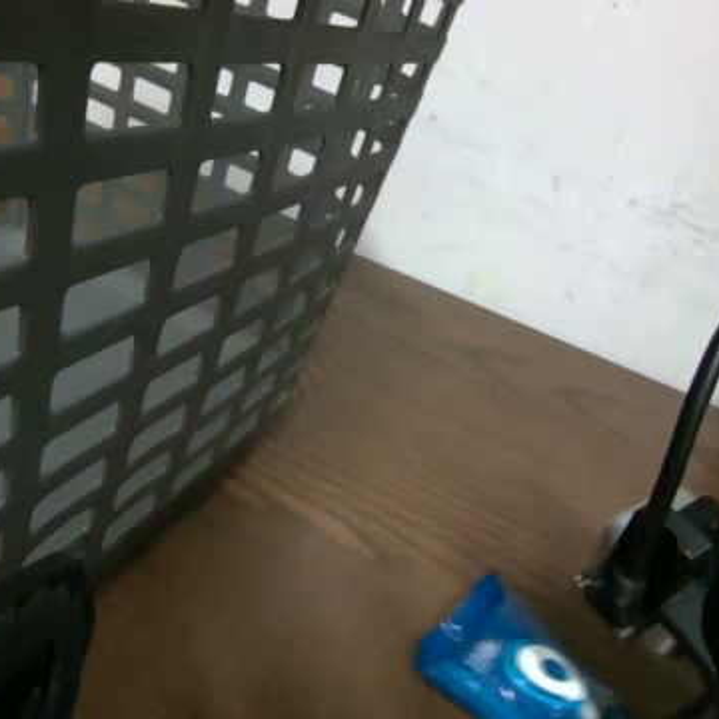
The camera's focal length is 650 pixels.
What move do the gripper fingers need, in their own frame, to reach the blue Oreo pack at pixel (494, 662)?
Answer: Right: 4.2 cm, down: 15.6 cm, forward: 11.4 cm.
